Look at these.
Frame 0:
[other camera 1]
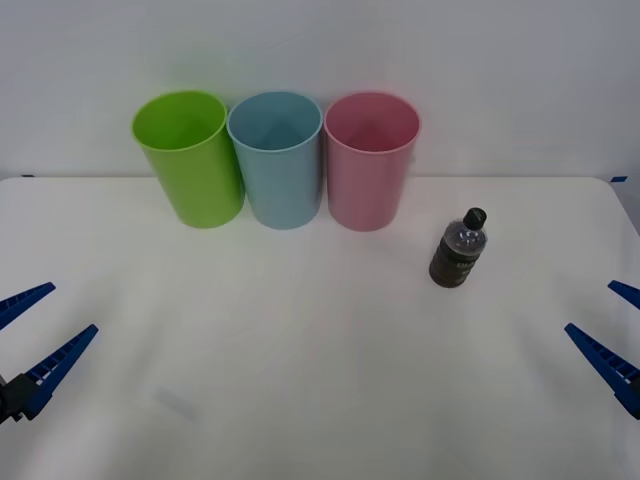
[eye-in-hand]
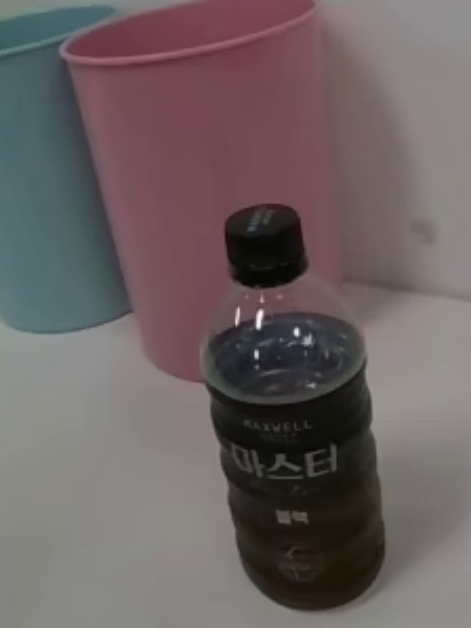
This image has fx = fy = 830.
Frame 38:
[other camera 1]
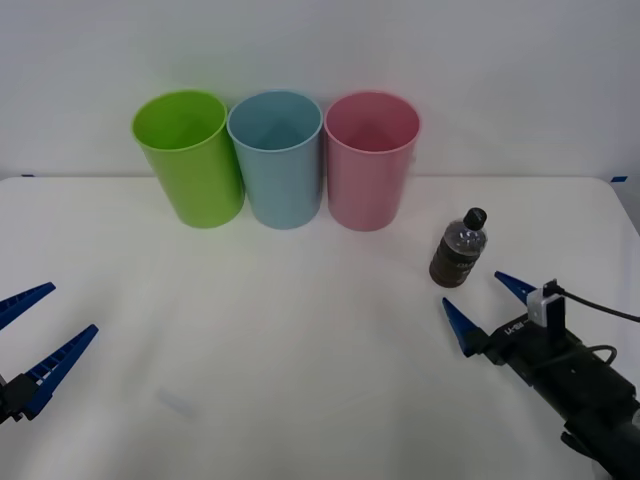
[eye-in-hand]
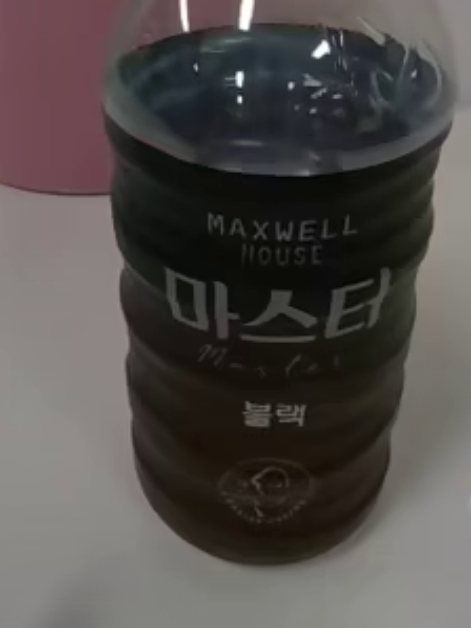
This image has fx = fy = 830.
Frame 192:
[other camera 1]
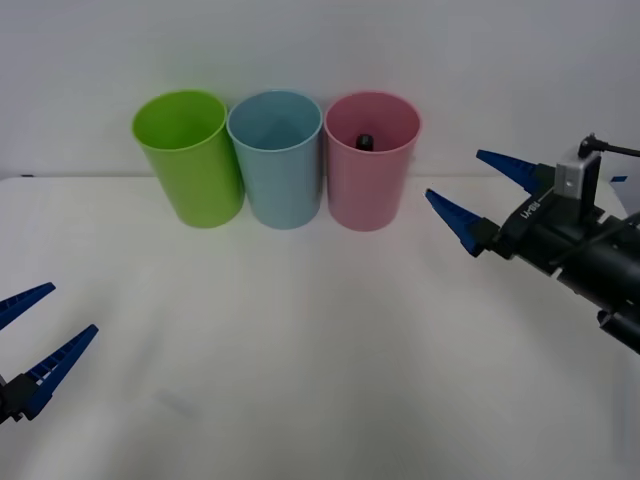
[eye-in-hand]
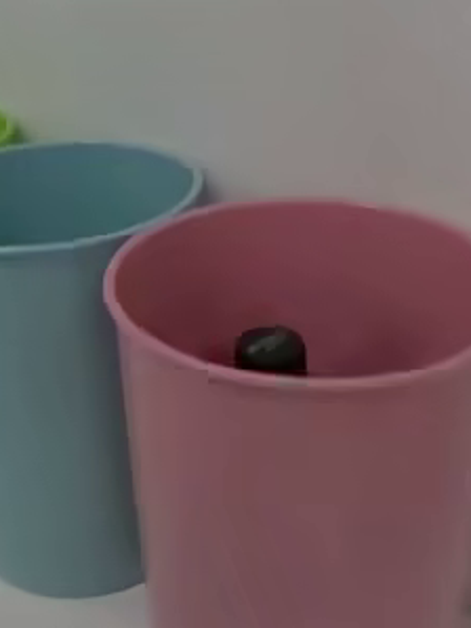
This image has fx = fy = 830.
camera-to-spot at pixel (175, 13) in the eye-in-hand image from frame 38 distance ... 14 centimeters
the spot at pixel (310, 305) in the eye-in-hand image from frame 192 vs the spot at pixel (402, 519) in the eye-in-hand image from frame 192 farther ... The spot at pixel (310, 305) in the eye-in-hand image from frame 192
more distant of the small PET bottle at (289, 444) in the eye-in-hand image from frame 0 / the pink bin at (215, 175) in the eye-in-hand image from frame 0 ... The pink bin
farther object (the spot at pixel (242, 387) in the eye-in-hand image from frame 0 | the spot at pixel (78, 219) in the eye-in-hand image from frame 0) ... The spot at pixel (78, 219) in the eye-in-hand image from frame 0
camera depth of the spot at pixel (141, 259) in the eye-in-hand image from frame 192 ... 37 centimeters
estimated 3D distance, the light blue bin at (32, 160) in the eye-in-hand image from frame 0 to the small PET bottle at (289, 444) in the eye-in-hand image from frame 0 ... 32 centimeters
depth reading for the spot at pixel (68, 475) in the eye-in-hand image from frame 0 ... 49 centimeters
